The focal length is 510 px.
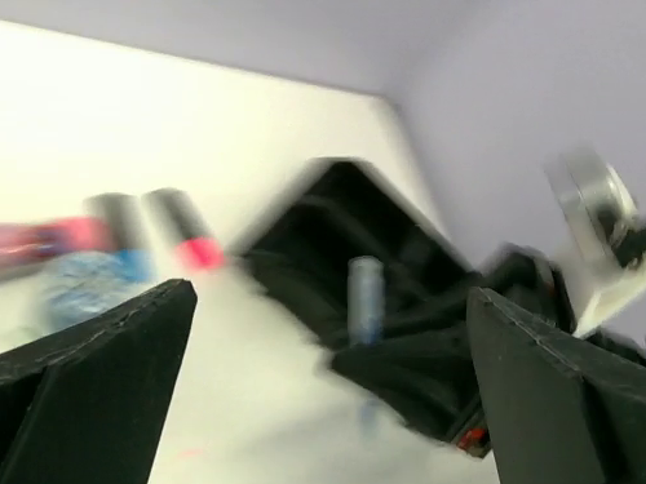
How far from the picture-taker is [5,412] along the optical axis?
0.237 ft

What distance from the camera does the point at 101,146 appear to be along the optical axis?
591mm

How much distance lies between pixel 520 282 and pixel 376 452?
0.416 meters

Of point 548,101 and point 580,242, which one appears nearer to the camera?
point 580,242

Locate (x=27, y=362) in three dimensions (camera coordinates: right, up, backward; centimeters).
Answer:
(-5.0, -2.0, -8.8)

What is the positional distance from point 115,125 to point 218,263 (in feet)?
0.683

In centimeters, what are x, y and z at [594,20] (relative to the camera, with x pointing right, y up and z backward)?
(39.0, 31.9, -70.1)

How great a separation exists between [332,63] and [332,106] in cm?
7.0

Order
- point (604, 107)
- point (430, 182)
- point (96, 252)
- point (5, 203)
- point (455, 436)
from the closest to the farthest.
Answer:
point (455, 436) < point (96, 252) < point (5, 203) < point (604, 107) < point (430, 182)

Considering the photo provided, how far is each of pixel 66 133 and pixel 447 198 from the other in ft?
2.048

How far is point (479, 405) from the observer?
25.6 cm

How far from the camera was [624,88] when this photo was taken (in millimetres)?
674

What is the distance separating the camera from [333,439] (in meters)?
0.573

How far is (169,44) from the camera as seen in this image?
0.707 meters

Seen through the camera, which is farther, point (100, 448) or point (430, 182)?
point (430, 182)

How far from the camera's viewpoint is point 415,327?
0.899 feet

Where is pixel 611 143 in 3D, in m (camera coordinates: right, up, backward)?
(0.408, 0.139, -0.691)

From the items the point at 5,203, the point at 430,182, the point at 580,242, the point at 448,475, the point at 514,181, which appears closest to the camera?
the point at 580,242

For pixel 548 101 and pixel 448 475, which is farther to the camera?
pixel 548 101

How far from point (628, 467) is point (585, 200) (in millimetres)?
166

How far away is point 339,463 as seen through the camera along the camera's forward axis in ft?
1.845

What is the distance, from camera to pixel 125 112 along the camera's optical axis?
2.076 ft

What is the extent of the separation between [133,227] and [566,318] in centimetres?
46.7
